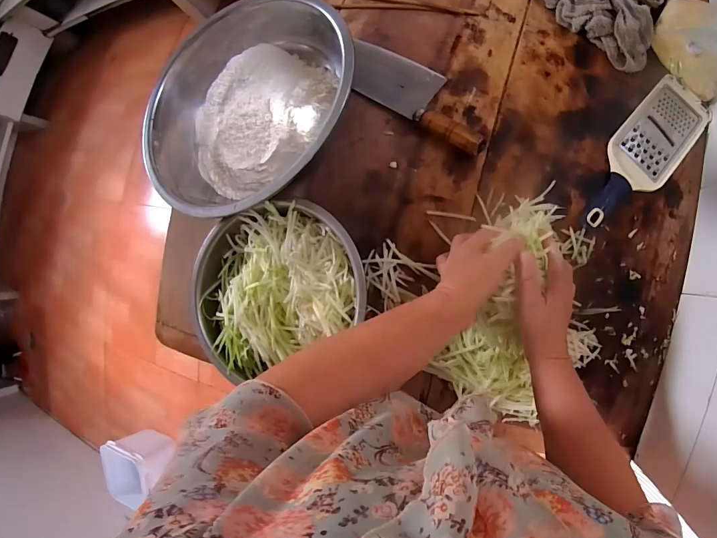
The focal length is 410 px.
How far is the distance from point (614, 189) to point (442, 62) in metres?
0.28

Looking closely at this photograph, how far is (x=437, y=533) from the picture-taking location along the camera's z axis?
5.61 inches

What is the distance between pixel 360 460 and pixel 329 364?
0.10 m

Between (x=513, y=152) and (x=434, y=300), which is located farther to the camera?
(x=513, y=152)

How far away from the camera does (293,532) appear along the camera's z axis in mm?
151

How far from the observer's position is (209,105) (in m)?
0.57

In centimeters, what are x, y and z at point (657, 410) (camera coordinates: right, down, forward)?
(38.5, 18.2, 40.6)

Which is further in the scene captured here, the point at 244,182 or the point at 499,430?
the point at 244,182

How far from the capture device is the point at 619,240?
437 mm

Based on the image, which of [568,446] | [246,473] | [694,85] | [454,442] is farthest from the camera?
[694,85]

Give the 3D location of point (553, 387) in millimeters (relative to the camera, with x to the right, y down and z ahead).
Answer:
(179, 110, 337)

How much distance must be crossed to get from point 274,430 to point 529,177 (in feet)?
1.33

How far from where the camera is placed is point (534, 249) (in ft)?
1.29

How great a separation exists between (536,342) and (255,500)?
296mm

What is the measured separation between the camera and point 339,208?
0.53 meters

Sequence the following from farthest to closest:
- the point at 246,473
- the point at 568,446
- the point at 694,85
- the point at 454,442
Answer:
the point at 694,85 → the point at 568,446 → the point at 246,473 → the point at 454,442

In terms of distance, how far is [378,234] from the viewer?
0.51 meters

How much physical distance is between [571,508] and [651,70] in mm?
568

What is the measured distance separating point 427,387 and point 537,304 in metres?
0.20

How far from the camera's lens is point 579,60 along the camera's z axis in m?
0.45

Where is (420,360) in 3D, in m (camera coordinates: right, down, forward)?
(0.054, 0.081, 0.355)

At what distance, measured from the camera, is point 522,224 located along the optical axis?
41.1 centimetres
